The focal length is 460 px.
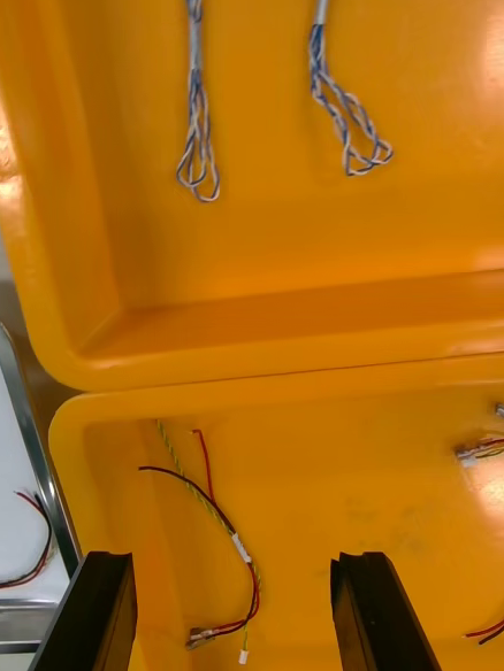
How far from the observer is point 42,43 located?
0.637 feet

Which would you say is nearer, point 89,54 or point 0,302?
point 89,54

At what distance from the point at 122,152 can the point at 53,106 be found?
3.8 centimetres

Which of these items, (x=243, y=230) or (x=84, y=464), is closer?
(x=84, y=464)

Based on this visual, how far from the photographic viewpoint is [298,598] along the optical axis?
0.315 meters

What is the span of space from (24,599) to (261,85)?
1.215 ft

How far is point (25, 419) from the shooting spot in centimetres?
24.2

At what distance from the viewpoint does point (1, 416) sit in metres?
0.276

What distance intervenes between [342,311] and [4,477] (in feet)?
0.797

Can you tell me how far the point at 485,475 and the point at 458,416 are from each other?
0.046 m

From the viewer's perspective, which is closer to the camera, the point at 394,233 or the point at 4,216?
the point at 4,216

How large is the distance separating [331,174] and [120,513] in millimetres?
208

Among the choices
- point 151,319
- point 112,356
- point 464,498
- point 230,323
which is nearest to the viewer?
point 112,356

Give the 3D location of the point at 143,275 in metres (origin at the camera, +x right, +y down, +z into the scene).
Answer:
(-0.059, -0.033, 0.247)

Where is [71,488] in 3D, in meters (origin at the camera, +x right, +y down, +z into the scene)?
(-0.087, 0.074, 0.214)

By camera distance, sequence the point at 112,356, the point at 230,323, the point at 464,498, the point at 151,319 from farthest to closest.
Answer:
the point at 464,498
the point at 151,319
the point at 230,323
the point at 112,356

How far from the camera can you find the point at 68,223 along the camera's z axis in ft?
0.662

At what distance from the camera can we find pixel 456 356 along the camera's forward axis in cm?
18.9

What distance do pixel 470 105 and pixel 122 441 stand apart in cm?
24.5

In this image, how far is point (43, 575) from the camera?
0.314m

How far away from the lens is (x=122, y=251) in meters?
0.243

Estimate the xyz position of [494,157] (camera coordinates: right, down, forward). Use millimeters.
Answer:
(118, -86, 224)

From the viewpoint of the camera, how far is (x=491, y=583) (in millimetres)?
307
